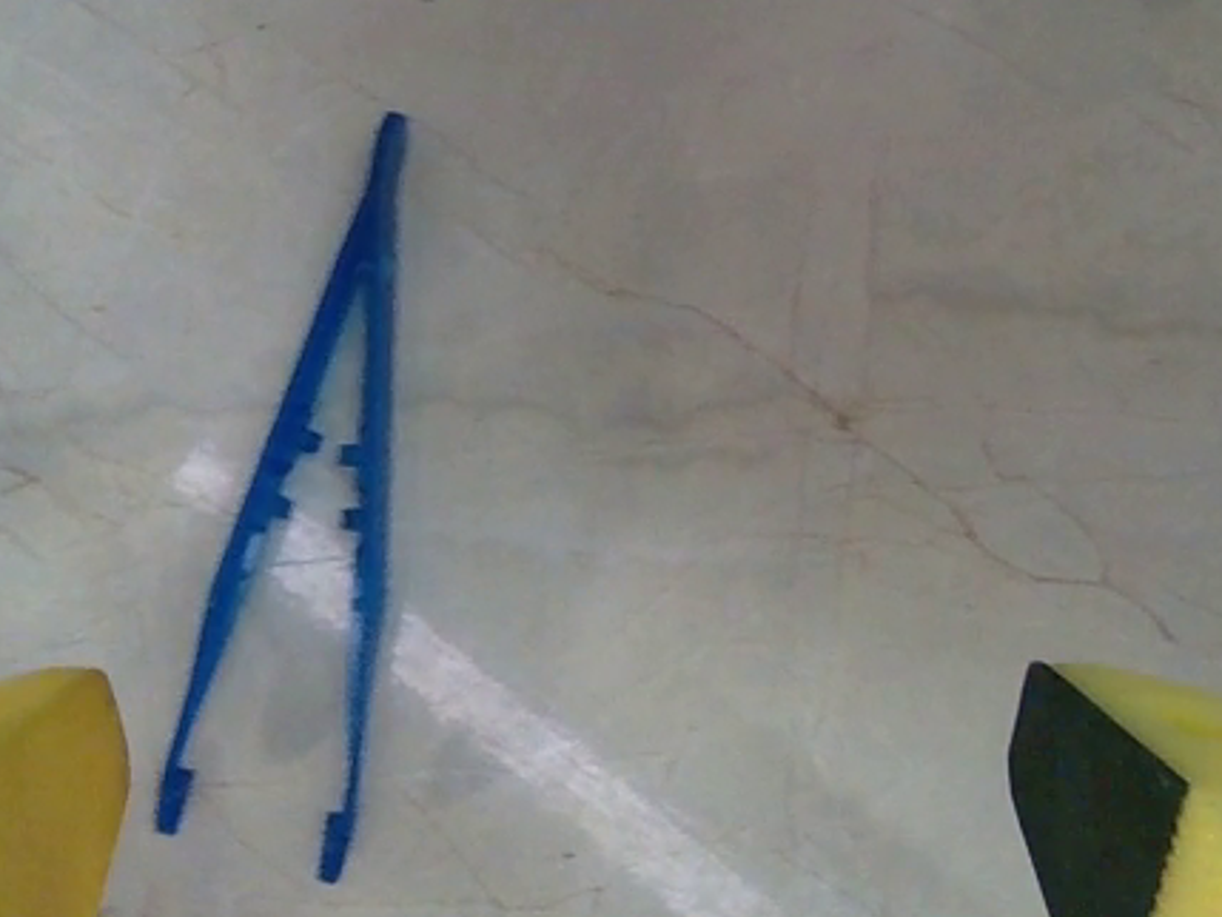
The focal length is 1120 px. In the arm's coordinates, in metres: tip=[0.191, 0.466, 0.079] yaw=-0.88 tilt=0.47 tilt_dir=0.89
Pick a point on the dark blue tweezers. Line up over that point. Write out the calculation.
Dark blue tweezers: at (371, 243)
Where the gripper would land: (611, 556)
Gap right in the picture: about -0.033 m
Gap up in the picture: about 0.044 m
Picture right, in the arm's axes = (cos(yaw), sin(yaw)) = (cos(-0.88), sin(-0.88)) = (0.637, -0.771)
Picture up, in the arm's axes = (-sin(yaw), cos(yaw)) = (0.771, 0.637)
Move = gap right * picture right + gap up * picture up = -0.033 * (0.637, -0.771) + 0.044 * (0.771, 0.637) = (0.013, 0.053) m
New position = tip + move = (0.191, 0.466) + (0.013, 0.053) = (0.204, 0.519) m
Distance to move = sqrt(0.013^2 + 0.053^2) = 0.055 m
Lined up already (within 0.02 m)? 0.055 >= 0.02, so no
